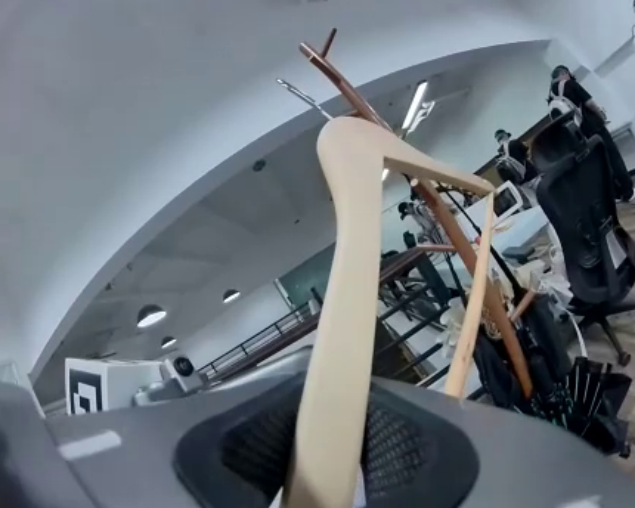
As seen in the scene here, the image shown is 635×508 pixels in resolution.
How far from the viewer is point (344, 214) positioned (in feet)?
0.380

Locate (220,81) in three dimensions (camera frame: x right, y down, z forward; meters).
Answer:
(-0.774, -1.353, 1.460)

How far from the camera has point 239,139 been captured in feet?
4.475

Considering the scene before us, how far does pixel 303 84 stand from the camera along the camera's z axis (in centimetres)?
139.1

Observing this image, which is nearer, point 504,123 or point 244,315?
point 504,123

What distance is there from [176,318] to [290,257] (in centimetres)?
401.0

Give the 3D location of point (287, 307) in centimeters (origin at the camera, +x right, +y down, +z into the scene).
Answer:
(-95.1, 166.9, 677.5)

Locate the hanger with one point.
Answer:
[349,279]

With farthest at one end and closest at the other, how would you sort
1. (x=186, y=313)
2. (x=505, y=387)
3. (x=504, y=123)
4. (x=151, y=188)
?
(x=186, y=313)
(x=504, y=123)
(x=151, y=188)
(x=505, y=387)

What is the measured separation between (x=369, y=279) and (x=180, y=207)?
1.732 metres

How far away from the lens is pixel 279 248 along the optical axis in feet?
21.002

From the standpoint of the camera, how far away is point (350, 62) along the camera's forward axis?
1.388 meters

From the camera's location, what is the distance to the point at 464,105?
345.6 cm

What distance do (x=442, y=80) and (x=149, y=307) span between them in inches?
240.78

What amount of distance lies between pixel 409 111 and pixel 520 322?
4.080m

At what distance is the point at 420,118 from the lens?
3521 millimetres

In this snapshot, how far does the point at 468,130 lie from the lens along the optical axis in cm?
374.4
